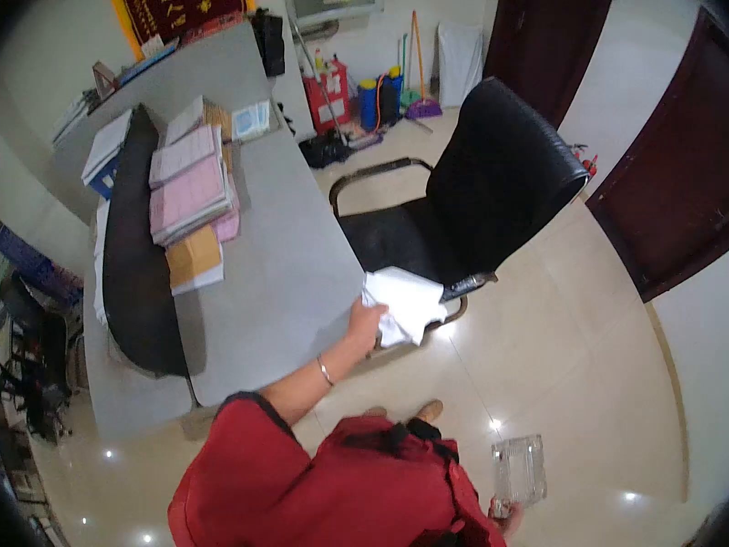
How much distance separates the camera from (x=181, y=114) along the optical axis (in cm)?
88.8

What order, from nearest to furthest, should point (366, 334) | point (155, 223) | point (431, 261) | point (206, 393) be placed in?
point (366, 334), point (206, 393), point (155, 223), point (431, 261)

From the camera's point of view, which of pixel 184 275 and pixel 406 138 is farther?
pixel 406 138

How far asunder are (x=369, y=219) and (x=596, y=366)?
68.41 inches

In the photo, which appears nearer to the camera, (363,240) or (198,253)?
(198,253)

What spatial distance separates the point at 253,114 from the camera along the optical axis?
3.372 feet

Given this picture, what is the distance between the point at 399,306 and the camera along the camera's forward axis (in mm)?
527

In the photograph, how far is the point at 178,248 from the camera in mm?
785

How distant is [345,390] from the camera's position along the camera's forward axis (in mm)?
1322

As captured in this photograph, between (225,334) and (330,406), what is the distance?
823 mm

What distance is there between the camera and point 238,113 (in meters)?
1.024

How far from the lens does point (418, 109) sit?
6.568 ft

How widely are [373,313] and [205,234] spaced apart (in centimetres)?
65.2

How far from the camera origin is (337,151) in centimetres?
184.9

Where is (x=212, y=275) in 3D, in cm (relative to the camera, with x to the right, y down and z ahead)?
(-46.2, 0.8, 76.4)

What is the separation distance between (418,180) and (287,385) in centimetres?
184.4

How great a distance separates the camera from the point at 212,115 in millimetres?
931

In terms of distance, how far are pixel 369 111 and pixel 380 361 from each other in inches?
64.68

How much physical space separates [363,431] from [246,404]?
26.3 cm

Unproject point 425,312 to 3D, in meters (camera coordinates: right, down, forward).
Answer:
(0.123, 0.079, 0.557)

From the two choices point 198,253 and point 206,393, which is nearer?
point 206,393

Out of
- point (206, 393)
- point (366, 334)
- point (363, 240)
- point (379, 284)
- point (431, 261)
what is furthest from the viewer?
point (363, 240)

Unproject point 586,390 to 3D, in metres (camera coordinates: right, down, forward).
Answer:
(1.478, 0.801, 1.308)
